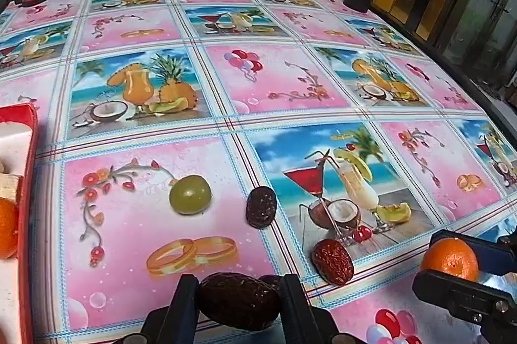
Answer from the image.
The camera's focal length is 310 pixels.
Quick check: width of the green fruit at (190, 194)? 1.0 inches
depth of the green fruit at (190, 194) 7.3 inches
